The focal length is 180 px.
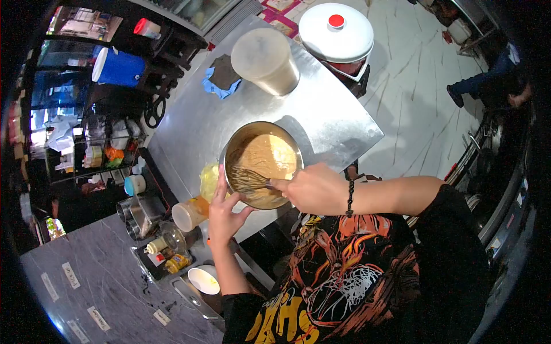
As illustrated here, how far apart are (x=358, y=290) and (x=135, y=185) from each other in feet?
3.170

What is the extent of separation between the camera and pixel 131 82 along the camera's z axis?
4.619 feet

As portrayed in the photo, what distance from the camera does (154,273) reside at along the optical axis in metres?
0.623

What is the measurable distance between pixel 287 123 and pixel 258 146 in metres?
0.118

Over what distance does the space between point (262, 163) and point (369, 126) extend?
334 mm

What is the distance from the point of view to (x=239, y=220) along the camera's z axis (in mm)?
340

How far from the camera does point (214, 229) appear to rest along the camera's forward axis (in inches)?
12.98

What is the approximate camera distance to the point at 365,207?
227 millimetres

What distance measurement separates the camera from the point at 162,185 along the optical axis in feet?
2.416

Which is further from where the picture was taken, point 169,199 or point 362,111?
point 169,199

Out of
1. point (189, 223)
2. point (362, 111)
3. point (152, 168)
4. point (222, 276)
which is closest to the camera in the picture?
point (222, 276)

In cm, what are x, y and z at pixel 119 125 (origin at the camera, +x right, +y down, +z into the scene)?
(-180.1, -46.7, 143.3)

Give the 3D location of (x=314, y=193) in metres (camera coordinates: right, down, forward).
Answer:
(0.062, 0.042, 0.254)

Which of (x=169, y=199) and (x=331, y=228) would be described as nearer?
(x=331, y=228)

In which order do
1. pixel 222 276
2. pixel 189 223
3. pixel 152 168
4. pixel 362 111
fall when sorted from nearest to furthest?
1. pixel 222 276
2. pixel 362 111
3. pixel 189 223
4. pixel 152 168

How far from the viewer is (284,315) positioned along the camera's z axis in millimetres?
190

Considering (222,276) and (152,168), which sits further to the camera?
(152,168)

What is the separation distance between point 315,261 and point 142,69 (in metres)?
2.377

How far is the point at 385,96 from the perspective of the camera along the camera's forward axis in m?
1.032

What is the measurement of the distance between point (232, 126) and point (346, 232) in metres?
0.452

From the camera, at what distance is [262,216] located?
0.582 metres

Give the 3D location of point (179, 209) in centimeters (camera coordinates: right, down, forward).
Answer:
(-31.8, 15.3, 52.7)

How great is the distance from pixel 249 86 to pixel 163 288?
1031 millimetres
